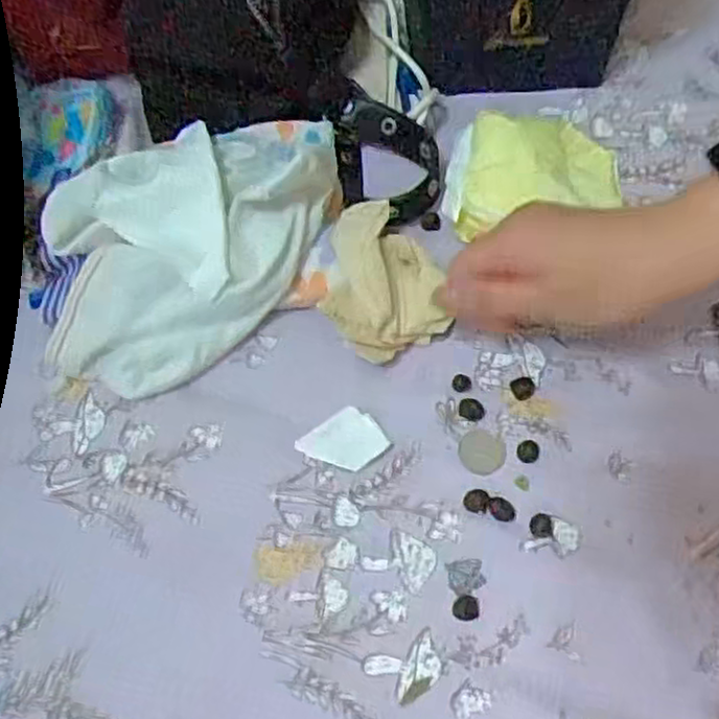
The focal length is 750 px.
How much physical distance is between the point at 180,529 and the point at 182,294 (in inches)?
4.93

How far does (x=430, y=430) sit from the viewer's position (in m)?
0.406

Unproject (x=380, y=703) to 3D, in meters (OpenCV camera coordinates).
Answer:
(0.010, 0.161, 0.350)

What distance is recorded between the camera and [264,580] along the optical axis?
0.374m

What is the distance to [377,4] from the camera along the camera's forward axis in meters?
0.496

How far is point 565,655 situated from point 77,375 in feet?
0.964

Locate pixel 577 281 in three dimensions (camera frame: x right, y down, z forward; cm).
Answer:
(10.4, -3.7, 35.6)

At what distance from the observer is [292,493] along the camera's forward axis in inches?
15.41

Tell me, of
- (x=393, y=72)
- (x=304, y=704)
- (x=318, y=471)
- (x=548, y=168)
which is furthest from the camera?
(x=393, y=72)

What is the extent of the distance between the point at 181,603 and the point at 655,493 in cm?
24.7

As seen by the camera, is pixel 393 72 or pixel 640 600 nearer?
pixel 640 600

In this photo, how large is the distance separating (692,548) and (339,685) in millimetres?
188

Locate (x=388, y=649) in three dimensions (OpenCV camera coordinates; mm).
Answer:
(14, 140, 360)

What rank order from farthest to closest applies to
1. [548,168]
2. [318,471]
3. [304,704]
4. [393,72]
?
[393,72] → [548,168] → [318,471] → [304,704]

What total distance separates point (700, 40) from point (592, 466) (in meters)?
0.314

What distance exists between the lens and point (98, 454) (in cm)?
40.3

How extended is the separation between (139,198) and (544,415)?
0.822 ft

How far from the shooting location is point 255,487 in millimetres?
392

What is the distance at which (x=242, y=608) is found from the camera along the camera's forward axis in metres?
0.368

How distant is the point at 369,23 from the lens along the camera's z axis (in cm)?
49.8

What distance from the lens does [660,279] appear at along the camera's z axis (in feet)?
1.124

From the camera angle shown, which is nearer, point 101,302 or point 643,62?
point 101,302

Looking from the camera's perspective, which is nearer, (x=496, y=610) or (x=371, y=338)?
(x=496, y=610)
